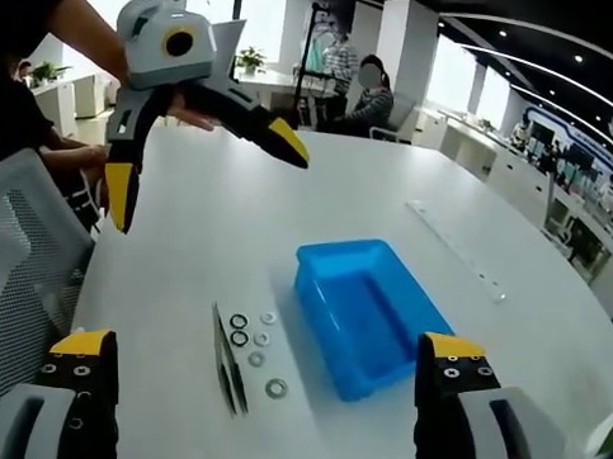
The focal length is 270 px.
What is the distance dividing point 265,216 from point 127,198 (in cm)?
27.2

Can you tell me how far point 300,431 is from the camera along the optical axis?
176 mm

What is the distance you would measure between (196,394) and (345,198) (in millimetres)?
424

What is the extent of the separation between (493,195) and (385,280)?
0.797 meters

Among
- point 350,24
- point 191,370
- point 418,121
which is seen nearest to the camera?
point 191,370

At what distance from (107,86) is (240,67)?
94.81 inches

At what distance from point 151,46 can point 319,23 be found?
2.033 meters

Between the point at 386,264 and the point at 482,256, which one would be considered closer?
the point at 386,264

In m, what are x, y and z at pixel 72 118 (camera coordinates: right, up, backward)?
(-2.863, 1.379, -2.171)

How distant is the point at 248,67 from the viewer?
2684 mm

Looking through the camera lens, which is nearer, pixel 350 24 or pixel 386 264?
pixel 386 264

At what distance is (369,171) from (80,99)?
405.8cm

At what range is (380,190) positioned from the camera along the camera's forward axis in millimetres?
584

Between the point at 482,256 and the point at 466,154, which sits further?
the point at 466,154

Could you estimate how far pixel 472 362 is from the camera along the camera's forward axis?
7.8cm

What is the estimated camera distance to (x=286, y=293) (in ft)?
0.976

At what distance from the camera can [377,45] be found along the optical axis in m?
3.805

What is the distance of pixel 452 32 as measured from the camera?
3657 millimetres

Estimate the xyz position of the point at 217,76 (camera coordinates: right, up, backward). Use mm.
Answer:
(-79, 143, -211)

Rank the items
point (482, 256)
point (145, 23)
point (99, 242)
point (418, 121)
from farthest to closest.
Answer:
point (418, 121) > point (482, 256) > point (99, 242) > point (145, 23)

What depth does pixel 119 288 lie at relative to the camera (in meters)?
0.237

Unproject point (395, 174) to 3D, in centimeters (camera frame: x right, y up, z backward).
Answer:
(24.6, 14.7, -69.6)

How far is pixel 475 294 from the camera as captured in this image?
14.20 inches
